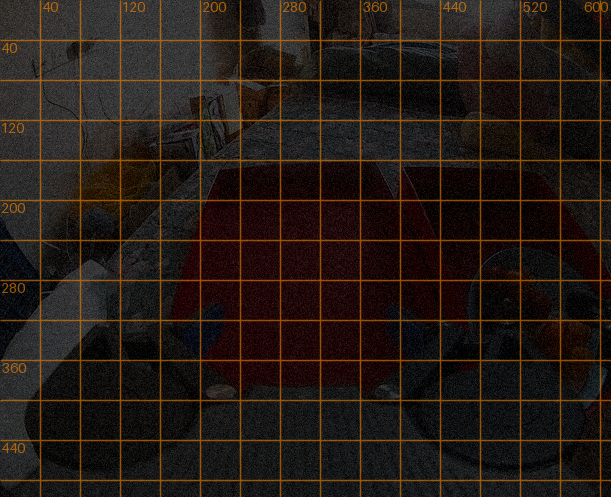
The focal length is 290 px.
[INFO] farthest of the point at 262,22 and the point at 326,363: point at 262,22
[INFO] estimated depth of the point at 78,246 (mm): 842
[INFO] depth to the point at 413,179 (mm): 339
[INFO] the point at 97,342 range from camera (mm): 73
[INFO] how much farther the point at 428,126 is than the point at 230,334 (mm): 337
